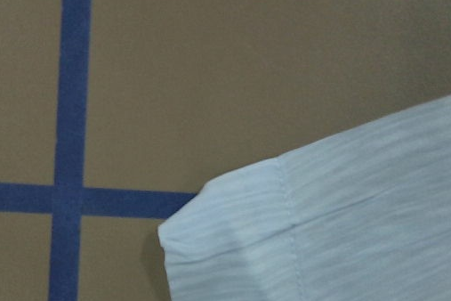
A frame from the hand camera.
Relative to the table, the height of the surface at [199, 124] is 0 mm.
